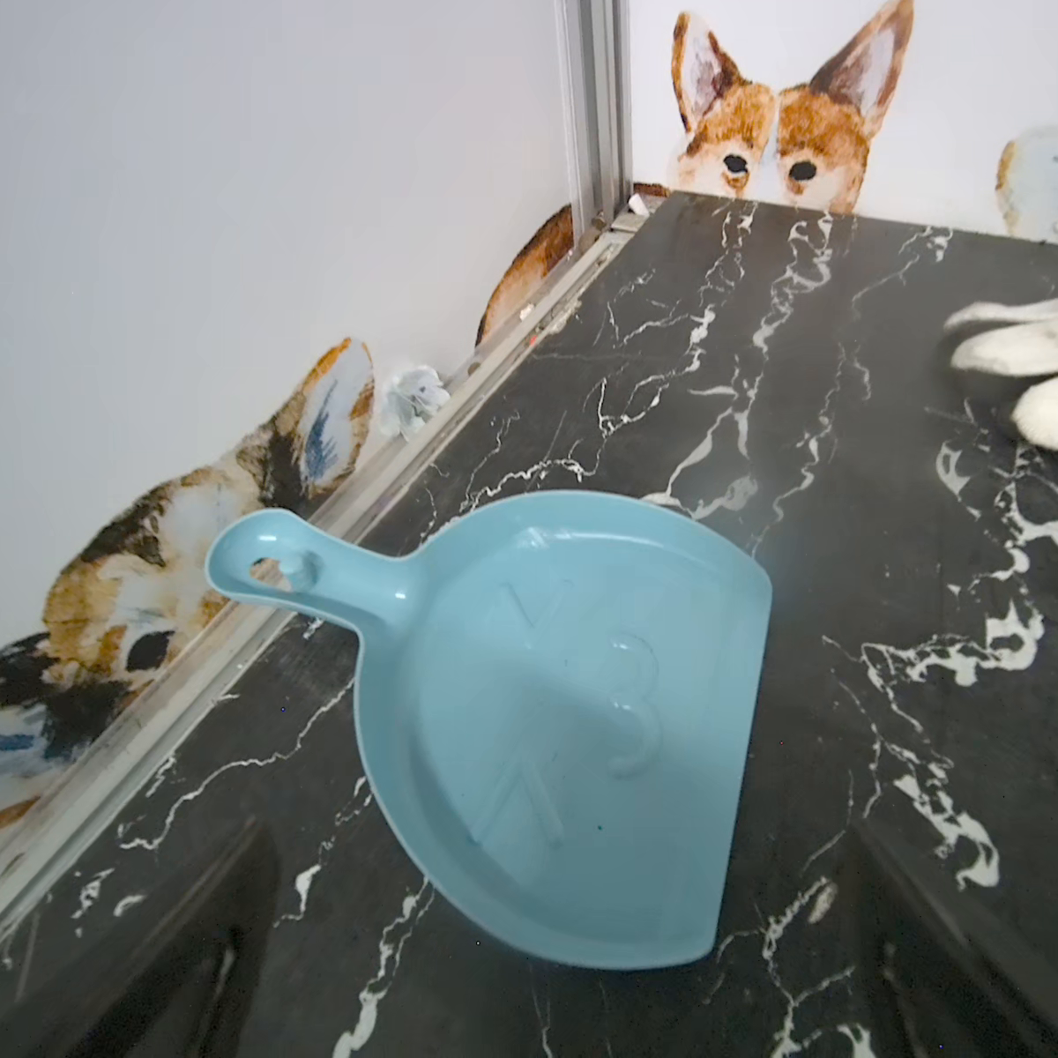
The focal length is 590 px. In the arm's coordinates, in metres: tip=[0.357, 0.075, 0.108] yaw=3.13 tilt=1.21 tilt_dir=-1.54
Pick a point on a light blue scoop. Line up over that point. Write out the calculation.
Light blue scoop: at (557, 715)
Spot straight below the gripper: (600, 949)
Error right in the picture ≈ -0.012 m
Error up in the picture ≈ 0.064 m
Picture right, in the arm's axes = (cos(yaw), sin(yaw)) = (cos(3.13), sin(3.13)) = (-1.000, 0.012)
Picture up, in the arm's axes = (-sin(yaw), cos(yaw)) = (-0.012, -1.000)
Move = error right · picture right + error up · picture up = -0.012 · (-1.000, 0.012) + 0.064 · (-0.012, -1.000) = (0.011, -0.064) m
Target = tip + move = (0.357, 0.075) + (0.011, -0.064) = (0.368, 0.011) m
Length of the move = √(0.011² + (-0.064)²) = 0.065 m
Lined up before moving (within 0.02 m)? 0.065 ≥ 0.02, so no
